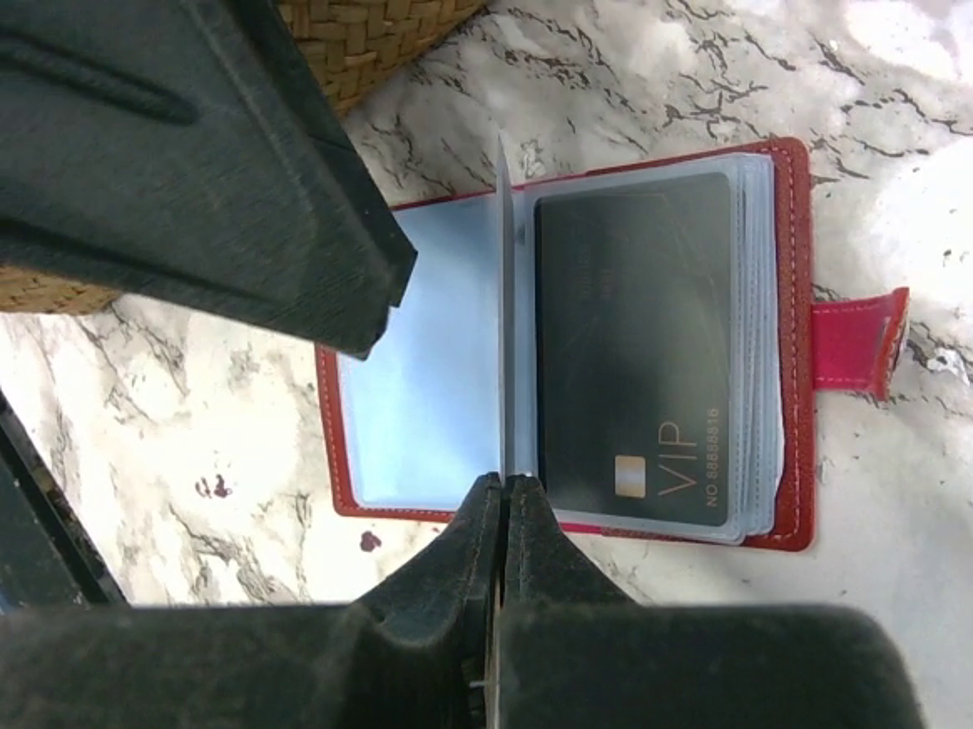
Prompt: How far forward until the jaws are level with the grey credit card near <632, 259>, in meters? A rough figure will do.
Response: Approximately 0.06 m.

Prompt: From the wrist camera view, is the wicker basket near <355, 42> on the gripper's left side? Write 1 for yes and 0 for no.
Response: 1

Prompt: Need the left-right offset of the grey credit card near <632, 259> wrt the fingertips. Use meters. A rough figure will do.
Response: 0.03 m to the right.

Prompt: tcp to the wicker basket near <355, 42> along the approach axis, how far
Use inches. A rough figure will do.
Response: Approximately 5 in.

